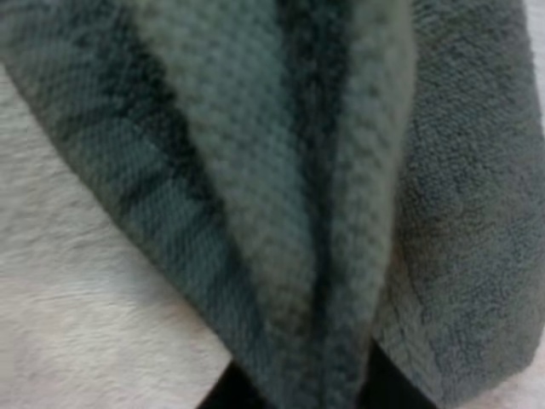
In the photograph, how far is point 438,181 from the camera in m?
0.13

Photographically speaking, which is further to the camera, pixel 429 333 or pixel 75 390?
pixel 75 390

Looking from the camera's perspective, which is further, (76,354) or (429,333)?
(76,354)

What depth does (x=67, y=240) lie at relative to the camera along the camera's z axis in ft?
0.55

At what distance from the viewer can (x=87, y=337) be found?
7.10 inches

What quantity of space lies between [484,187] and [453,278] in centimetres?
2.5

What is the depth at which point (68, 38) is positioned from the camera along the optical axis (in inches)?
4.16

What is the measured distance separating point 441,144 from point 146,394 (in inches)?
5.34

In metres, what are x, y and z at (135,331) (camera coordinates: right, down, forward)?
(-0.051, 0.041, 0.180)

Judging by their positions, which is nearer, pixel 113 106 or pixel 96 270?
pixel 113 106

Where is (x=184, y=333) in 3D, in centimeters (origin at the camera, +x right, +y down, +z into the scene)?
(-3.4, 4.2, 18.1)

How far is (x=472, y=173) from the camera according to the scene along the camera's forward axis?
0.417ft

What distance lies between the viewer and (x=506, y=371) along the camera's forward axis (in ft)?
0.49

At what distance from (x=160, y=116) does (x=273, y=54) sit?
0.095ft

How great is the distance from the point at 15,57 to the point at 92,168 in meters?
0.03

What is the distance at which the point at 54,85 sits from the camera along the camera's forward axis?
10.5 cm

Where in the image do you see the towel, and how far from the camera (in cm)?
(256,170), 9.6 cm

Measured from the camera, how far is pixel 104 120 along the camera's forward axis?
10.8cm
